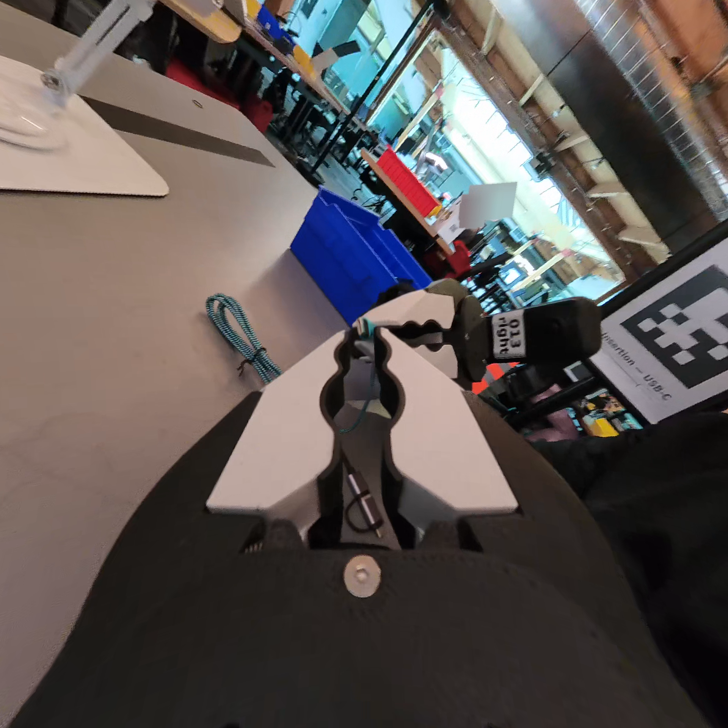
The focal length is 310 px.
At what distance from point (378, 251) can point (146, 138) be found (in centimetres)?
38.5

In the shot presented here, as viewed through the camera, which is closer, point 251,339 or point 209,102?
point 251,339

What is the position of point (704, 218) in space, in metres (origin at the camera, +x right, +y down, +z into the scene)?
(3.658, -1.566, 3.280)

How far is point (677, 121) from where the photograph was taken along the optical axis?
273.6 cm

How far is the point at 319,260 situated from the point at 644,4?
13.932 feet

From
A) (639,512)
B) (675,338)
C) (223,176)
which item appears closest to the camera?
(639,512)

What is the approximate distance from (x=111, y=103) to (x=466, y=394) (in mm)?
556

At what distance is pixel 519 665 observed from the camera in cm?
4.1

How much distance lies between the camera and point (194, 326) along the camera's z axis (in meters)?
0.26

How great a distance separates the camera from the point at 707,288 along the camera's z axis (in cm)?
51.2

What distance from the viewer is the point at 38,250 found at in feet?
0.69

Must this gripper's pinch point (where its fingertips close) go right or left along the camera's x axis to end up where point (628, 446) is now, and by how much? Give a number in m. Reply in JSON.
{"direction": "right", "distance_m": 0.335}

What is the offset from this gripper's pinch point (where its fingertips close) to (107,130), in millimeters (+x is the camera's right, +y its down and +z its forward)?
(-280, -240, 182)

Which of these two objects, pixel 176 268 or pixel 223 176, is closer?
pixel 176 268

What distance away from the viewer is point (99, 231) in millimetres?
254

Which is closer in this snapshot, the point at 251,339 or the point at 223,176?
the point at 251,339

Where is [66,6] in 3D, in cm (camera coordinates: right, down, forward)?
(-112.2, -134.7, 115.0)

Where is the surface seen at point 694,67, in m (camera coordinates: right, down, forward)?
(3.049, -2.738, 2.822)

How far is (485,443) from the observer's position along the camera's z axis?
0.08m

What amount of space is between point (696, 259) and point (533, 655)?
2.491ft

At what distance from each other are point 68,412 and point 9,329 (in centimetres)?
6.0

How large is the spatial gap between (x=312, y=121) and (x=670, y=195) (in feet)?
14.12

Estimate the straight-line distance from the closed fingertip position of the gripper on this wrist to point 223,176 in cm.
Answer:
47.8

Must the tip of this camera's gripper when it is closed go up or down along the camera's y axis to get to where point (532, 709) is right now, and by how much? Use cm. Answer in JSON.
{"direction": "down", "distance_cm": 5.8}

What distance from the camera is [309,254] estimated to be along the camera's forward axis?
1.521ft

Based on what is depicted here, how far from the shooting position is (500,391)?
3018 millimetres

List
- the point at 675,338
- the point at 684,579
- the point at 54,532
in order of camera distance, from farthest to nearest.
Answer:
the point at 675,338 → the point at 684,579 → the point at 54,532
